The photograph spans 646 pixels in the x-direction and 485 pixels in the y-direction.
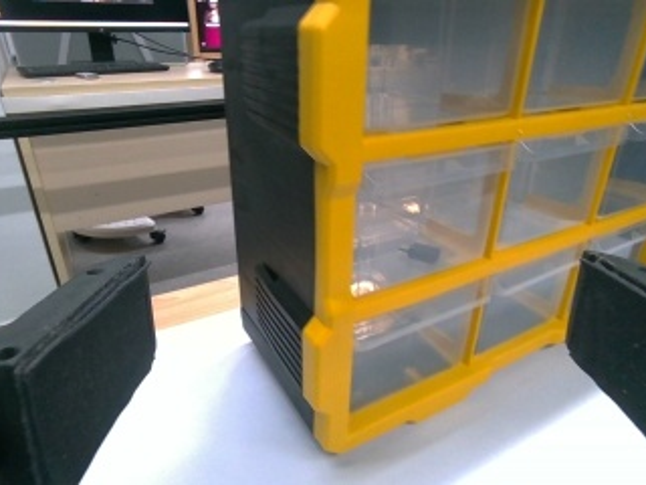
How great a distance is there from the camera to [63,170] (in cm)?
120.7

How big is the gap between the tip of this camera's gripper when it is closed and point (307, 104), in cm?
10.0

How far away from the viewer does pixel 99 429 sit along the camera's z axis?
7.3 centimetres

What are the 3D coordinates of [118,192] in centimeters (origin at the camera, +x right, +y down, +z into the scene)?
(-62.1, -15.0, 131.0)

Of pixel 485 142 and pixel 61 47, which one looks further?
pixel 61 47

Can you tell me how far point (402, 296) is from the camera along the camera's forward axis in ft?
0.877

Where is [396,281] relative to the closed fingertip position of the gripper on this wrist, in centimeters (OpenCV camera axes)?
(3.8, 1.7, 15.6)

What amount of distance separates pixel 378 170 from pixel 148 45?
5.510ft

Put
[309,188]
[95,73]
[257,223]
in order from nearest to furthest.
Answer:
[309,188]
[257,223]
[95,73]

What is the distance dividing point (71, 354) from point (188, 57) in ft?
5.774

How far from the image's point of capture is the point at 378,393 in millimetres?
307

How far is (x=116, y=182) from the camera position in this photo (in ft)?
4.243

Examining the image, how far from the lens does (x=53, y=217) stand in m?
1.239

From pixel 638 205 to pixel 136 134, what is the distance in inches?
48.80

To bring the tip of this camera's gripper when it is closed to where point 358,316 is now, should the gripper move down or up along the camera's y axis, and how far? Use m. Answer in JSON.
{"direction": "down", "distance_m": 0.034}

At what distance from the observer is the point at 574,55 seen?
276 millimetres

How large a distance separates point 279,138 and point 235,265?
60.36 inches

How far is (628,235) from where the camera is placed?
39.3cm

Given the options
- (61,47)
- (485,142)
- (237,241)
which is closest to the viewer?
(485,142)

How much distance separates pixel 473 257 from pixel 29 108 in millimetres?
1197

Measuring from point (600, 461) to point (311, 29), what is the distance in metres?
0.328

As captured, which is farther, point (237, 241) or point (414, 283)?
point (237, 241)

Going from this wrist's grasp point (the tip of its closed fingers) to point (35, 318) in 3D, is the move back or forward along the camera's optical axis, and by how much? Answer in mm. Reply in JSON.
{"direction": "back", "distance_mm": 48}

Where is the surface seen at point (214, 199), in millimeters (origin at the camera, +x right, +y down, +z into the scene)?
(-368, -147, 1483)

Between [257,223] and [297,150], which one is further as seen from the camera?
[257,223]

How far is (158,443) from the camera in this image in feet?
0.992

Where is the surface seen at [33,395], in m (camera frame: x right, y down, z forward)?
(-0.038, 0.020, 0.056)
